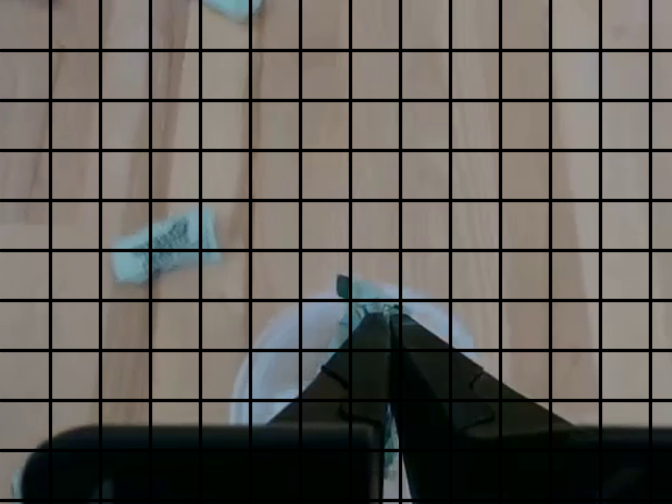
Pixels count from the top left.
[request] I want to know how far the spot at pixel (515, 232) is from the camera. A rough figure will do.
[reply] 27cm.
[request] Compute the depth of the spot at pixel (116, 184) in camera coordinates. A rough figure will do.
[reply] 26cm.
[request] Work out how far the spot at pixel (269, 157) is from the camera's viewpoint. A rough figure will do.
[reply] 27cm.
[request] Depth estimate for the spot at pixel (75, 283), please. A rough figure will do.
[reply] 25cm.
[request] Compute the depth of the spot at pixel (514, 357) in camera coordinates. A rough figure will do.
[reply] 25cm.
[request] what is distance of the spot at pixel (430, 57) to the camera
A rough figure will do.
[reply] 29cm.
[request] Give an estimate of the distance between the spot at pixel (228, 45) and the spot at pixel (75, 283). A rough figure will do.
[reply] 17cm.
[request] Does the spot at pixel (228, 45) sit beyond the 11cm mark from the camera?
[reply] Yes.
